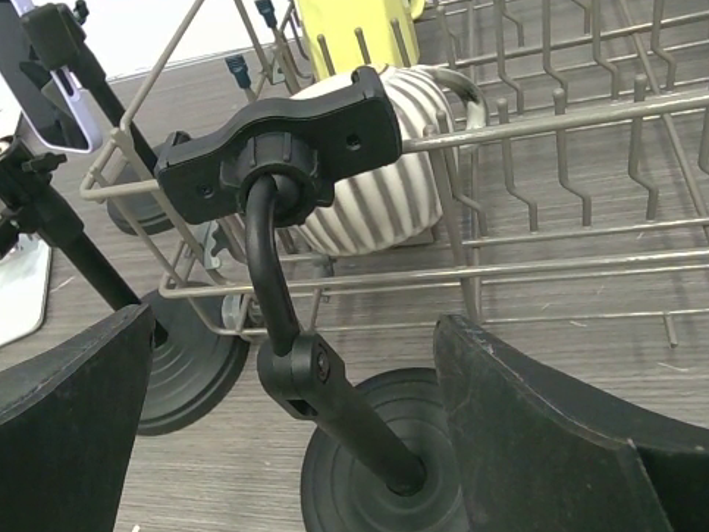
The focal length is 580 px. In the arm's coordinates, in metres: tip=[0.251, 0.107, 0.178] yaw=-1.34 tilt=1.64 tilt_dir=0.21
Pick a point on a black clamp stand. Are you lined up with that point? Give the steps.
Black clamp stand: pixel (385, 520)
Spot straight below the gripper: (311, 361)
Gap right in the image ≈ -0.014 m (measured in the arm's xy plane; from this camera angle, the point appears right of the landing spot)
Gap up in the image ≈ 0.002 m
Image right, in the arm's axes = (cos(yaw), sin(yaw)) = (cos(-1.34), sin(-1.34)) = (0.229, -0.973)
Image up, in the arm's axes = (-sin(yaw), cos(yaw)) = (0.973, 0.229)
Move = gap right × image right + gap up × image up = -0.014 × (0.229, -0.973) + 0.002 × (0.973, 0.229) = (-0.001, 0.014) m
Target = tip + move = (0.251, 0.107) + (-0.001, 0.014) = (0.250, 0.121) m
Distance to move = √((-0.001)² + 0.014²) = 0.014 m
Lined up (within 0.02 m)? 0.014 < 0.02, so yes
